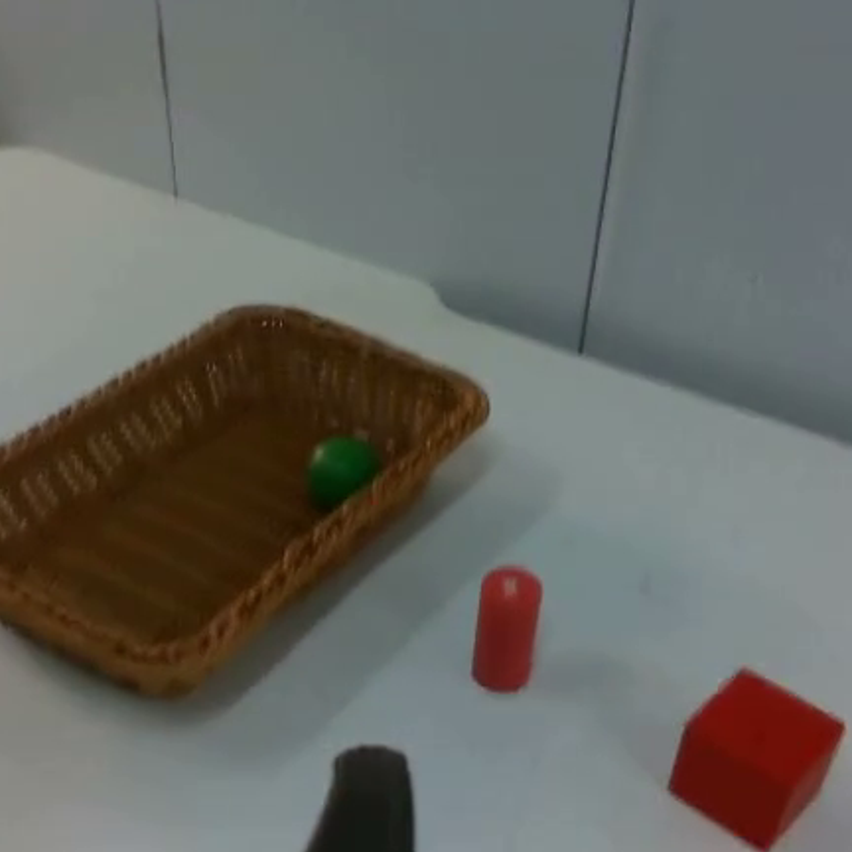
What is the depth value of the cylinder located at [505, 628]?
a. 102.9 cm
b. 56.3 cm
b.
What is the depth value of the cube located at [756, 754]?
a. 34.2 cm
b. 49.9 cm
b.
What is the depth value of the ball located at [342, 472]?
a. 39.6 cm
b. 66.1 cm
b.
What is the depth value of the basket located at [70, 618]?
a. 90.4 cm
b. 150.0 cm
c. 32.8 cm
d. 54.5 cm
d.
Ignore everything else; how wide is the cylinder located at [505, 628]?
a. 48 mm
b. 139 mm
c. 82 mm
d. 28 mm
d.
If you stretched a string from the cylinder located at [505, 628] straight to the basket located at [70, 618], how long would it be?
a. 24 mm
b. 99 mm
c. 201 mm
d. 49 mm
c.
